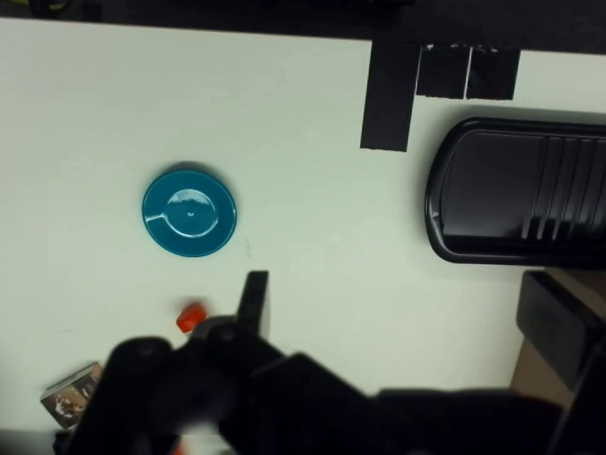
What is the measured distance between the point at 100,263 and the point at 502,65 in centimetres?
47.7

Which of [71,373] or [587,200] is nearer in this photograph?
[587,200]

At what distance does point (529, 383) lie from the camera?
0.536m

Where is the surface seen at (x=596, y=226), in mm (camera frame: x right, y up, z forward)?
(331, 1, 523)

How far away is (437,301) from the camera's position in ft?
1.783

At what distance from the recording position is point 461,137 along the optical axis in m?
0.464

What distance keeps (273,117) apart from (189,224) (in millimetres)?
145

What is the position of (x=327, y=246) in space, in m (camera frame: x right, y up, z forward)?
(0.028, -0.021, 0.520)

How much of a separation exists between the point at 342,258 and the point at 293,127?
0.156 meters

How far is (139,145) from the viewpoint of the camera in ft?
1.573

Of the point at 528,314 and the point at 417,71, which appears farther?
the point at 417,71

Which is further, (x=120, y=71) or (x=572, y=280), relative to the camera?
(x=572, y=280)

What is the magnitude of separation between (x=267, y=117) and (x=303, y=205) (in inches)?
3.95

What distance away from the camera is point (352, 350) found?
0.558 meters

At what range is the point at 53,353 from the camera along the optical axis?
0.542 metres

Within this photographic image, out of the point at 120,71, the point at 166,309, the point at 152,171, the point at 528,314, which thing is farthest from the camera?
the point at 166,309

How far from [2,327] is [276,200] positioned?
1.139 feet

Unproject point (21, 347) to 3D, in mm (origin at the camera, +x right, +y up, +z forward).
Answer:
(-327, -139, 539)

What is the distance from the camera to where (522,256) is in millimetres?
506

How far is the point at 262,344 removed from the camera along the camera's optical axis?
0.112 m

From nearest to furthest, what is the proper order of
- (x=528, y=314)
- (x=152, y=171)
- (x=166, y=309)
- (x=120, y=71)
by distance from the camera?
(x=528, y=314), (x=120, y=71), (x=152, y=171), (x=166, y=309)

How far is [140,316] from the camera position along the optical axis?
534mm

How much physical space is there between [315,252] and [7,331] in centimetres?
36.5
